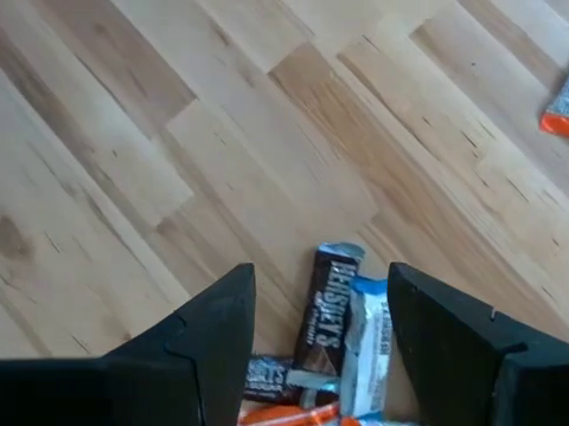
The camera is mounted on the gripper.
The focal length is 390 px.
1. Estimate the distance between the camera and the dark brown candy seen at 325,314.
0.228 meters
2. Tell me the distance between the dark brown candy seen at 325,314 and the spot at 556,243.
0.156 meters
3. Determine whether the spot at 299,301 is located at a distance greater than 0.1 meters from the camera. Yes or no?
Yes
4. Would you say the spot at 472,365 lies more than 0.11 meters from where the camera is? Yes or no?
No
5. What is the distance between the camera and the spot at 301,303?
0.242 meters
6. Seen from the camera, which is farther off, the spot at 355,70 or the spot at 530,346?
The spot at 355,70
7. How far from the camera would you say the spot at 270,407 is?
0.226 meters
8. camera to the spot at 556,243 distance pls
0.242 meters
